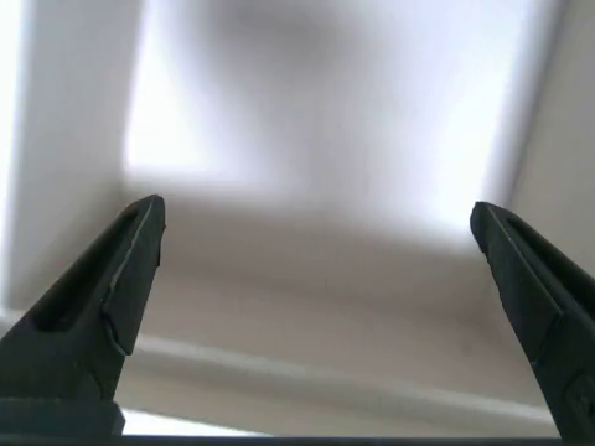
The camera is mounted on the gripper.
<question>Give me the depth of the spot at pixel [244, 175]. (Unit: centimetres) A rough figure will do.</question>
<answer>That's 34 cm.</answer>
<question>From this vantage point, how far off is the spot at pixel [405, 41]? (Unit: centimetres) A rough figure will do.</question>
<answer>About 32 cm.</answer>
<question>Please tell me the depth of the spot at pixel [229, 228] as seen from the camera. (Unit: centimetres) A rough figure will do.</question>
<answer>Depth: 35 cm.</answer>
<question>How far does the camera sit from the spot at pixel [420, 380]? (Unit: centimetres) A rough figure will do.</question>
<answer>Around 24 cm.</answer>
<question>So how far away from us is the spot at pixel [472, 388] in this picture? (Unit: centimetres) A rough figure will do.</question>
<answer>It's about 24 cm away.</answer>
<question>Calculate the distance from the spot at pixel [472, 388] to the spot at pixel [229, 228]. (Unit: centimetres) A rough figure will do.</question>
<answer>They're about 22 cm apart.</answer>
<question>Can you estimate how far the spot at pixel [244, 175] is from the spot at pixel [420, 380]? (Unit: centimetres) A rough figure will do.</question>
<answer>The distance is about 20 cm.</answer>
